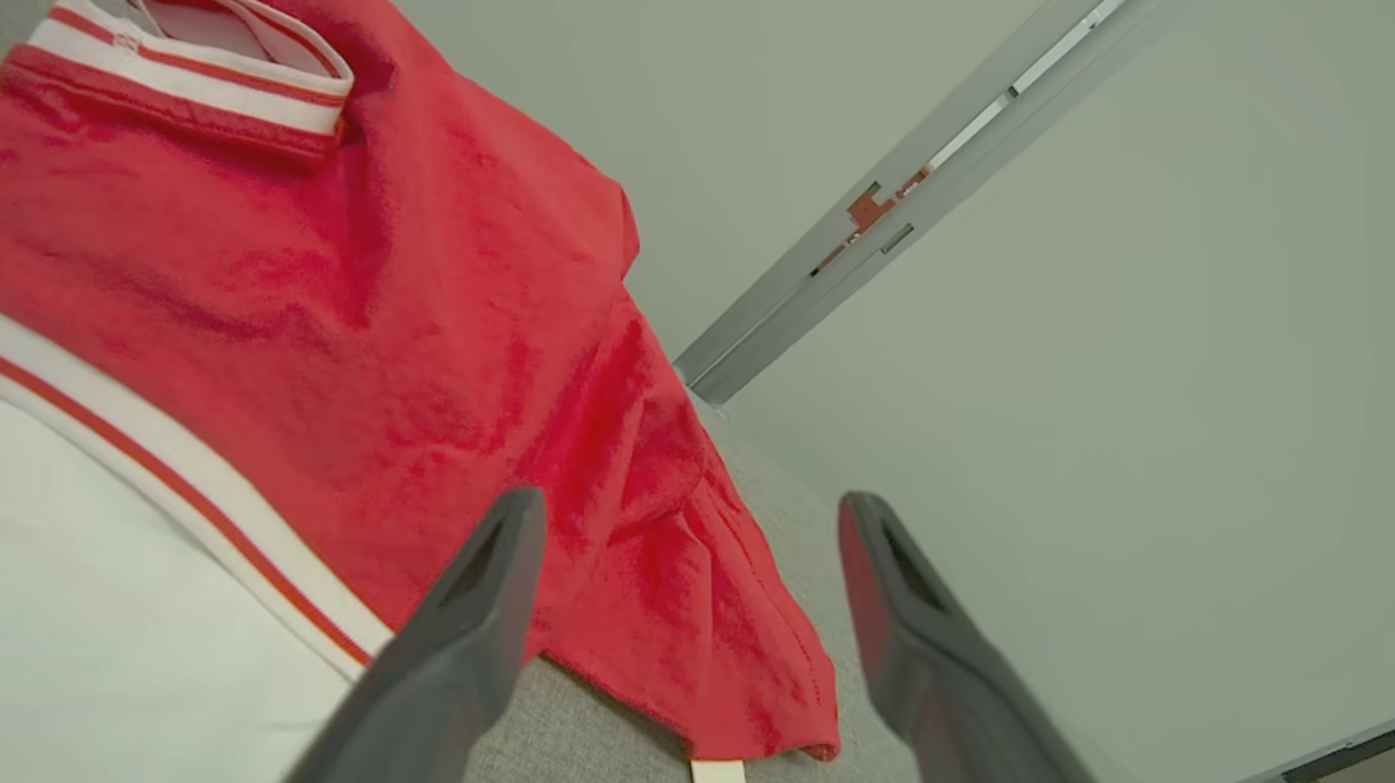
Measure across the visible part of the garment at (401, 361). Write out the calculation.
Actual size ≈ 31.1 cm
Endpoints: (5, 61), (831, 686)
Size in pixels = √((831 − 5)² + (686 − 61)²) = 1036 px
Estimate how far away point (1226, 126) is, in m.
0.58
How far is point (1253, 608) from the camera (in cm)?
85.2
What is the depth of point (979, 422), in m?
0.76
